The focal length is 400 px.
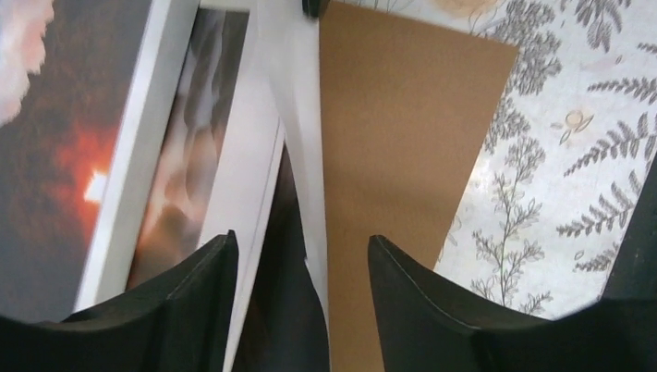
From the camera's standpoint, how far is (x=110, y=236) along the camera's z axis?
0.751ft

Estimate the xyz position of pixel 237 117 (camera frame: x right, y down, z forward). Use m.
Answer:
(-0.056, -0.041, 0.239)

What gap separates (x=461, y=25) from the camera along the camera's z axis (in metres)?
0.21

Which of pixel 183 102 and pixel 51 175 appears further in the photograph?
pixel 51 175

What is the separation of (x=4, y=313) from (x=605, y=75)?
0.41 metres

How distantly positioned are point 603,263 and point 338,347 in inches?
5.67

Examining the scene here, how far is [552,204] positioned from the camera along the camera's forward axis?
0.676 ft

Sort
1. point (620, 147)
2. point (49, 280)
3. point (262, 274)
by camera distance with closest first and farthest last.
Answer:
1. point (620, 147)
2. point (262, 274)
3. point (49, 280)

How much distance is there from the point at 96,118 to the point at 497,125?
0.25 meters

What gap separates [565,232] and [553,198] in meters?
0.02

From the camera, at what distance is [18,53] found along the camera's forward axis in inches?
10.78

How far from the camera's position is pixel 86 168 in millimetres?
262

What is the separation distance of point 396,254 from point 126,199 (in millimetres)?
182

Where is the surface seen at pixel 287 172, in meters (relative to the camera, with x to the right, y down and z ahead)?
(-0.024, -0.008, 0.233)

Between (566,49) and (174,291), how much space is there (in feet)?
0.70

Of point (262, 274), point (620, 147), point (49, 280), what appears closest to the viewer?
point (620, 147)

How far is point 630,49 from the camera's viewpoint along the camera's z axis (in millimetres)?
198

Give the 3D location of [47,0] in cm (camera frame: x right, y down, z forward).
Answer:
(-19.8, -13.1, 26.8)

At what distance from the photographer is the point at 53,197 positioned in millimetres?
268

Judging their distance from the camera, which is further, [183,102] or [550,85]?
[183,102]

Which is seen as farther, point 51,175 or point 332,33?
point 51,175

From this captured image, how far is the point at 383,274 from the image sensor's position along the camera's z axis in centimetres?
11.8

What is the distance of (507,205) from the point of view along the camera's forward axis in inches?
8.29
